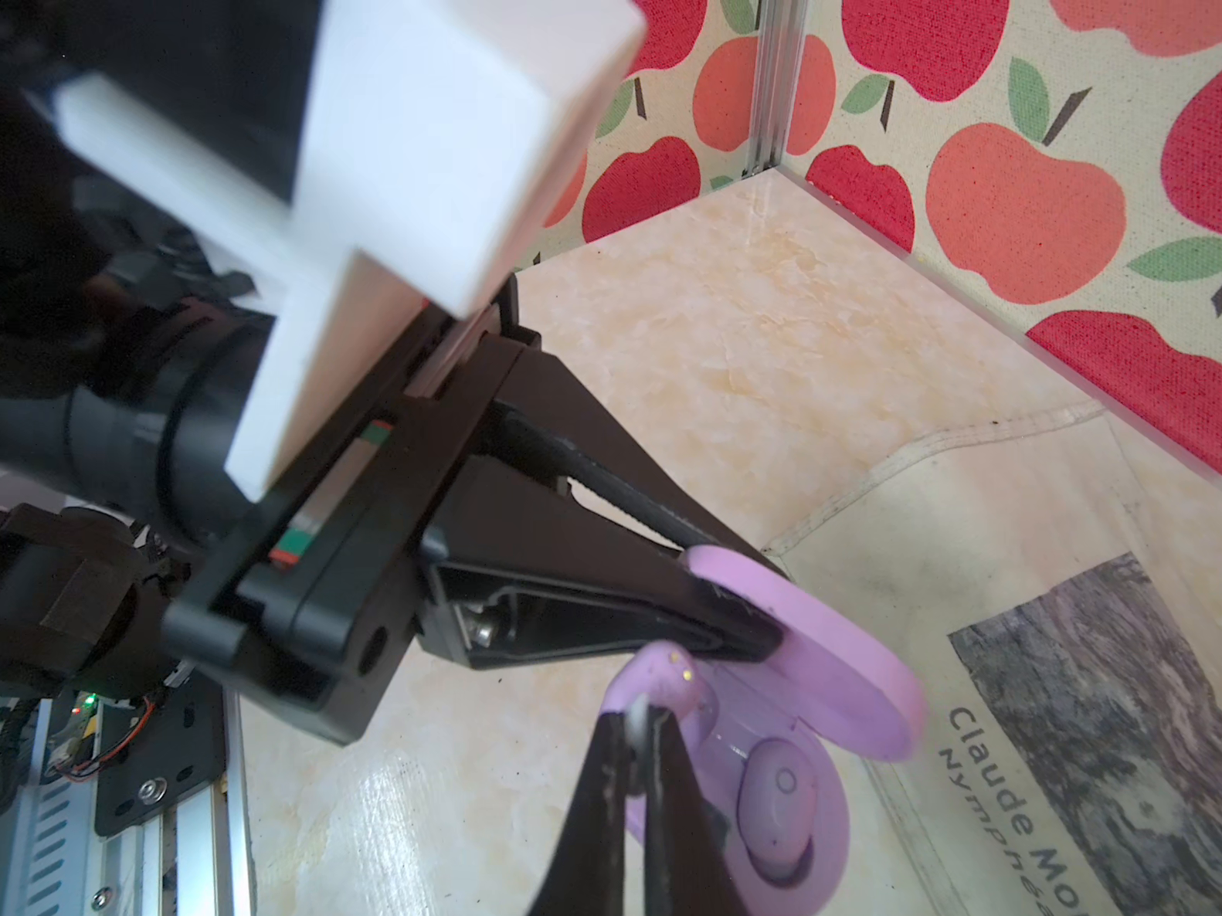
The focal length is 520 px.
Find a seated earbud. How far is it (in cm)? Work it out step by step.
Position in the image: (776, 792)
Opposite edges: (737, 806), (815, 815)
Size in the image = sqrt((815 - 737)^2 + (815 - 806)^2) = 79 px
Physical size: about 1.6 cm
Depth = focal length * physical size / size in the image = 520 * 1.6 / 79 = 10.5 cm
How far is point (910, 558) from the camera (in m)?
0.307
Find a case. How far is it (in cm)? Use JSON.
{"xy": [830, 849], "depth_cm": 10.5}
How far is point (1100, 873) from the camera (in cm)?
23.2
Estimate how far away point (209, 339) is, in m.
0.105
